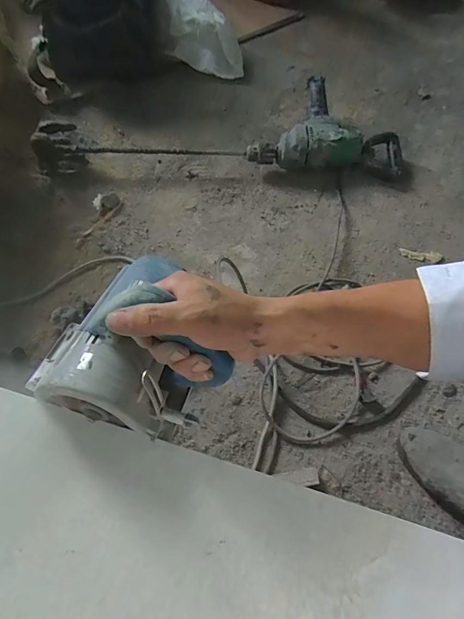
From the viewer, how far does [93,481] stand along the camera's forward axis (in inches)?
14.84

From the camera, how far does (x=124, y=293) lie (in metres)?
0.332

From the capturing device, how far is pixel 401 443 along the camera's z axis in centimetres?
66.6

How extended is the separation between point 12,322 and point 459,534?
0.899 meters

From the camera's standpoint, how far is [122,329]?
0.991 feet

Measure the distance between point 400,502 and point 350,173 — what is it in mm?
750

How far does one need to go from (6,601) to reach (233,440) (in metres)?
0.396

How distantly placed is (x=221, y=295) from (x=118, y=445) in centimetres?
19.8

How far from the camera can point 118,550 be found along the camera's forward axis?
13.70 inches

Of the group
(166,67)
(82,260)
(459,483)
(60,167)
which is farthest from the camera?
(166,67)

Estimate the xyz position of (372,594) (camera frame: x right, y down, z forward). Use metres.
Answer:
(0.130, 0.265, 0.342)

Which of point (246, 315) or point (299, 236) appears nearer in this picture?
point (246, 315)

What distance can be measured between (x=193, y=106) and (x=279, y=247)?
537mm

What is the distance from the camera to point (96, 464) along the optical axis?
1.244ft

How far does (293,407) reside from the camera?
69.6 centimetres

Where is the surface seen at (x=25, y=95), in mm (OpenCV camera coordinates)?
(-548, -567, 976)

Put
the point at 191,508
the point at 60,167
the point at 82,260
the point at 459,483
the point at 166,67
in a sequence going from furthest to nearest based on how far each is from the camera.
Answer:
the point at 166,67, the point at 60,167, the point at 82,260, the point at 459,483, the point at 191,508

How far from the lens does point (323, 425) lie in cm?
68.4

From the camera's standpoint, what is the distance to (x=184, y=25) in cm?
109.3

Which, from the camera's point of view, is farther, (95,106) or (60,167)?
(95,106)

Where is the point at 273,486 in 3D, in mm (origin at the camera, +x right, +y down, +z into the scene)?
(43, 182, 380)

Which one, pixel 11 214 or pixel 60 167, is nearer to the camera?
pixel 11 214

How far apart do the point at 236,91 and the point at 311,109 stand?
0.830 feet
